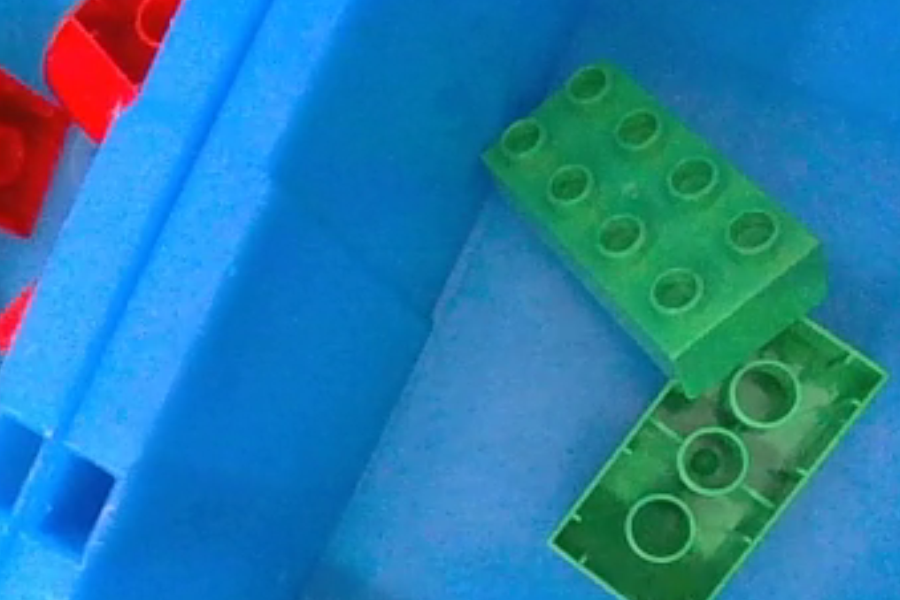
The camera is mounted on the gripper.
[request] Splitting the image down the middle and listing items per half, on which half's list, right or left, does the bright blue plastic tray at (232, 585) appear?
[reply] Left
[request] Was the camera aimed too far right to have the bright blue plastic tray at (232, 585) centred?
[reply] Yes
